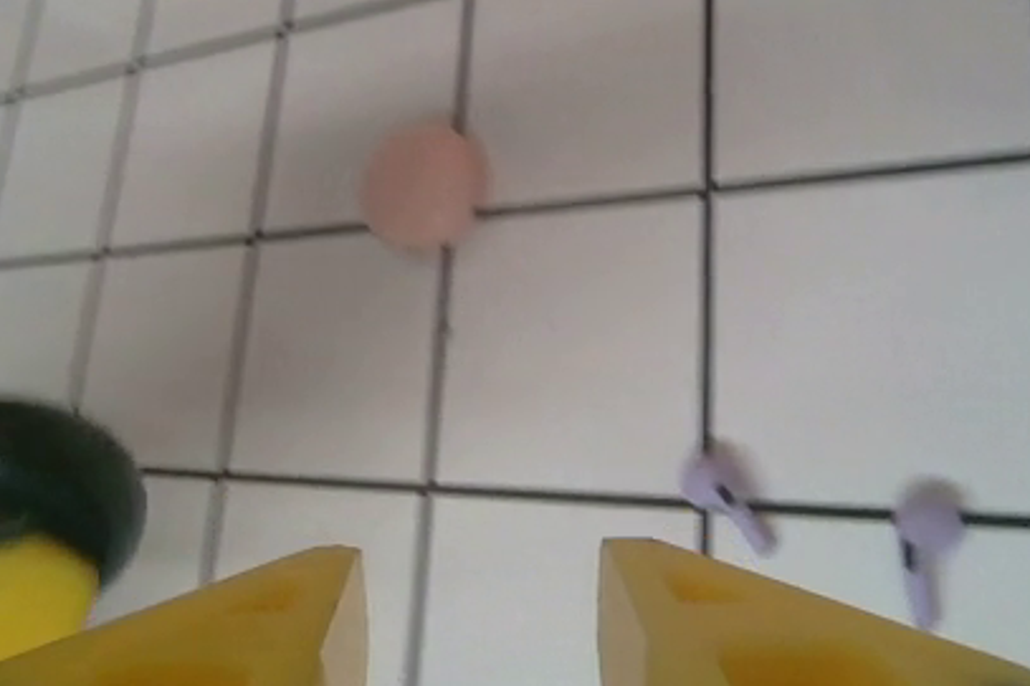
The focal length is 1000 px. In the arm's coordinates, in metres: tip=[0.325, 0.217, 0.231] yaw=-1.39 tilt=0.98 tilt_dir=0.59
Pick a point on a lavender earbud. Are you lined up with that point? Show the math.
Lavender earbud: pixel (717, 482)
Spot straight below the gripper: (906, 623)
Error right in the image ≈ -0.043 m
Error up in the image ≈ 0.040 m
Image right, in the arm's axes = (cos(yaw), sin(yaw)) = (cos(-1.39), sin(-1.39)) = (0.180, -0.984)
Image up, in the arm's axes = (-sin(yaw), cos(yaw)) = (0.984, 0.180)
Move = error right × image right + error up × image up = -0.043 × (0.180, -0.984) + 0.040 × (0.984, 0.180) = (0.032, 0.050) m
Goal = tip + move = (0.325, 0.217) + (0.032, 0.050) = (0.357, 0.267) m
Length of the move = √(0.032² + 0.050²) = 0.059 m
Lined up (within 0.02 m)? 0.059 ≥ 0.02, so no
